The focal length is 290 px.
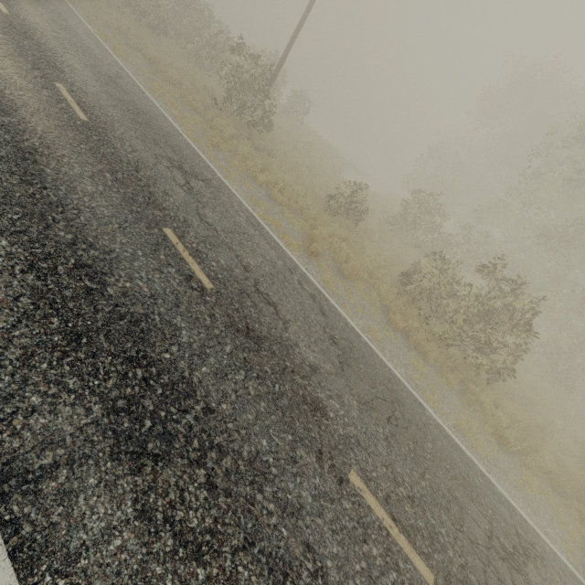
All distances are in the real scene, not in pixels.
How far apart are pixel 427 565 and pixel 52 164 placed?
9.46 meters

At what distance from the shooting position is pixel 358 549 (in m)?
3.96

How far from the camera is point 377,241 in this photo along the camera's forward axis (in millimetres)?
15523

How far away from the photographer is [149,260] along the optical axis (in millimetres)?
5418

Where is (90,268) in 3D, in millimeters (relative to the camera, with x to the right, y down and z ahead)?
(-3207, -384, 4633)

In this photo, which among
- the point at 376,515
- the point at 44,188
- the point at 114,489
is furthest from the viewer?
the point at 44,188

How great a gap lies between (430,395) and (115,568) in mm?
7465

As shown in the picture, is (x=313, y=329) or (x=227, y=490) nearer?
(x=227, y=490)

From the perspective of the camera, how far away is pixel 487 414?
29.5 feet

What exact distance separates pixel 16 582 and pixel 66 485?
0.68 meters

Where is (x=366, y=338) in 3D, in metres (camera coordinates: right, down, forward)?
(2.03, 1.27, 8.08)

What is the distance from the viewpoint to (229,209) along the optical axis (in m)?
8.62

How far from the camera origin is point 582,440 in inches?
463

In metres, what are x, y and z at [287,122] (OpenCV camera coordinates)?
(-0.41, -13.89, 23.95)

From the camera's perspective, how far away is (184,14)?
20.4m

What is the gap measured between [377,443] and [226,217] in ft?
21.6

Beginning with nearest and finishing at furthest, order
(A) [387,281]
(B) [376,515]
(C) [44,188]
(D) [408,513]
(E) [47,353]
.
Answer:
1. (E) [47,353]
2. (B) [376,515]
3. (D) [408,513]
4. (C) [44,188]
5. (A) [387,281]

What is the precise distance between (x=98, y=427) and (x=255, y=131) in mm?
16401

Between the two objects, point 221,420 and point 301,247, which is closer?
point 221,420

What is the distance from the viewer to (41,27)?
9.84 metres

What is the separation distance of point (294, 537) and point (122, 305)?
3.97 m

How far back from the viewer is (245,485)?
12.2 ft

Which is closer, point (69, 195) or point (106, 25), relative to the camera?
point (69, 195)
